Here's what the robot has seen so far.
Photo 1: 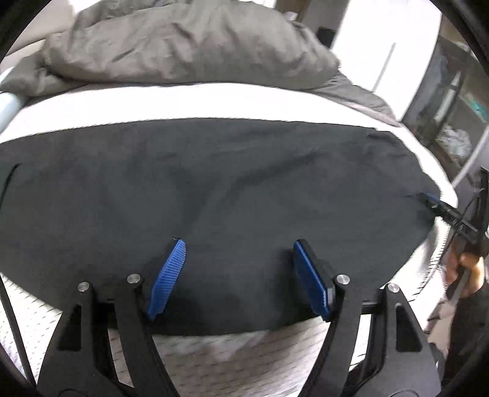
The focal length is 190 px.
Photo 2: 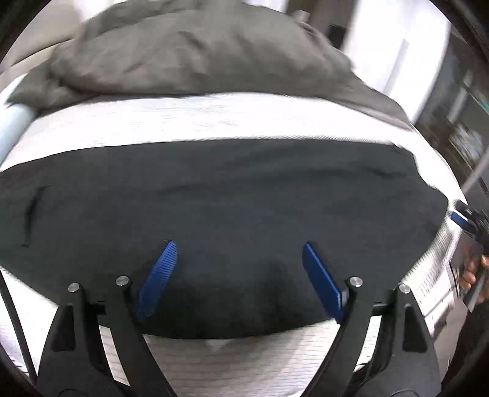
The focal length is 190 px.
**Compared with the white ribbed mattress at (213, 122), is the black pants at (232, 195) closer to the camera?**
yes

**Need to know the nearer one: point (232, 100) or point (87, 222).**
point (87, 222)

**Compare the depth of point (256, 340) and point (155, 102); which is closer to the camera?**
point (256, 340)

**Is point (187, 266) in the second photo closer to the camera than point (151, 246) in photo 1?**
no

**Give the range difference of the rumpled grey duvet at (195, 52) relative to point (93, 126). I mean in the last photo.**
7.8cm

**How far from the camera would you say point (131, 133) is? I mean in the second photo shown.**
29.4cm

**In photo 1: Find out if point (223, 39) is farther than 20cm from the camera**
yes

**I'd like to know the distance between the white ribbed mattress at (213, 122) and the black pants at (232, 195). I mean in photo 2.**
19.6cm

